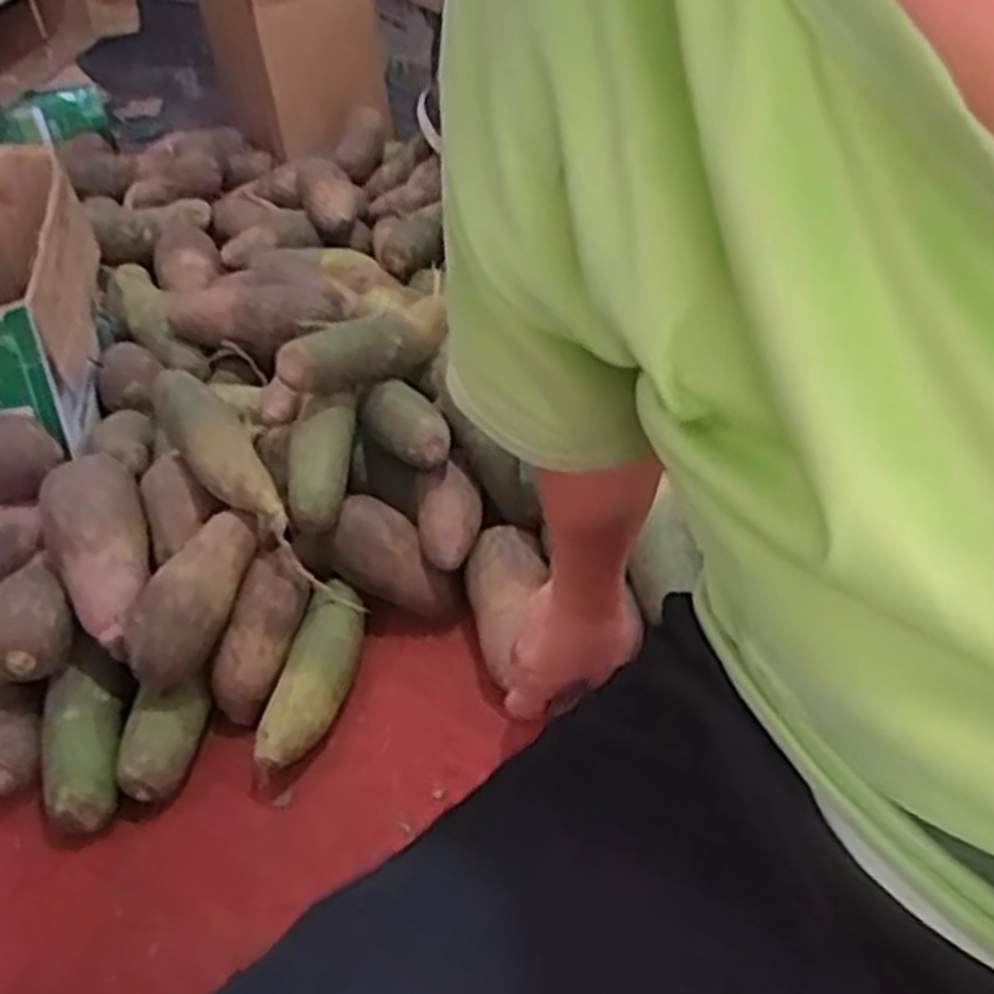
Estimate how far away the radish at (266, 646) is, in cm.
81.4
